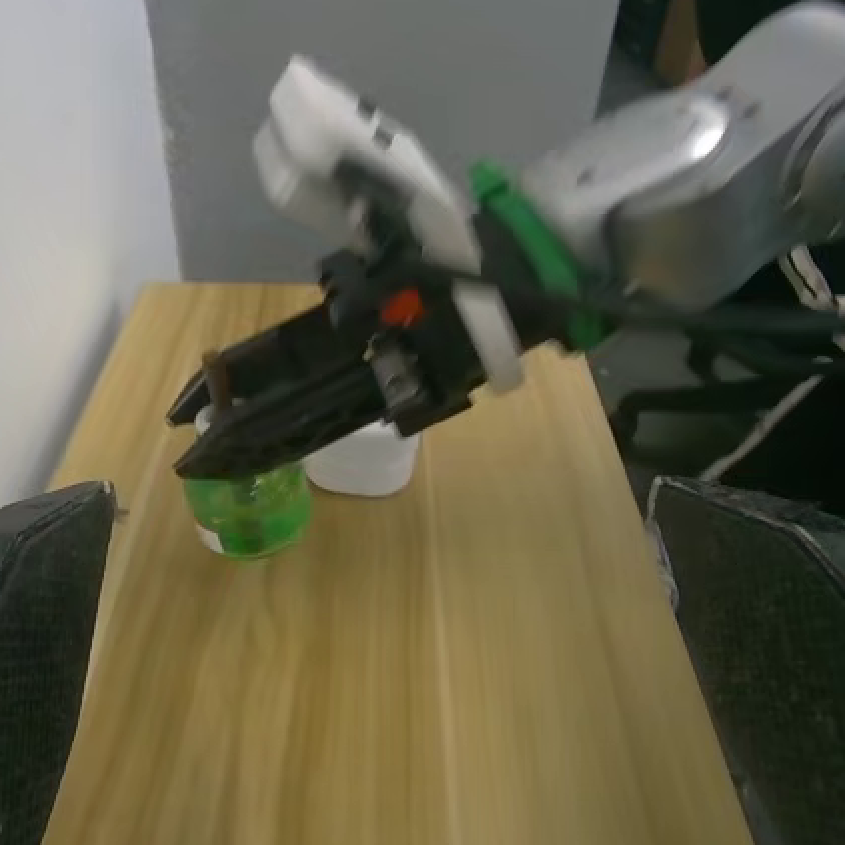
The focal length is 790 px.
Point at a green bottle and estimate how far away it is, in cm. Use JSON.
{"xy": [250, 512], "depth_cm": 29.7}
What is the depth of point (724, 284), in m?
0.25
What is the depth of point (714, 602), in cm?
8.6
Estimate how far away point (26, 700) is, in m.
0.07
